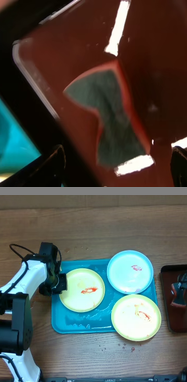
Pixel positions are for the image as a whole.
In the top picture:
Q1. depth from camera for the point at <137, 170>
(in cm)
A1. 18.3 cm

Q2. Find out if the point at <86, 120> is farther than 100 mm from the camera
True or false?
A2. True

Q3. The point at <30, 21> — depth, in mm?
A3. 159 mm

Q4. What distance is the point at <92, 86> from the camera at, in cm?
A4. 15.0 cm

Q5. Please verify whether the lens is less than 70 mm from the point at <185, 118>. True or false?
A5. False

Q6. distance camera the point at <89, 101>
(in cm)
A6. 15.5 cm

